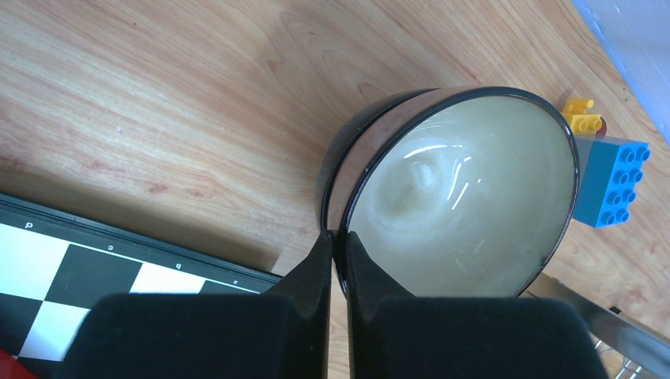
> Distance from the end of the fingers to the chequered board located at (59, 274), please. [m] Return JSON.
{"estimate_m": 0.149}
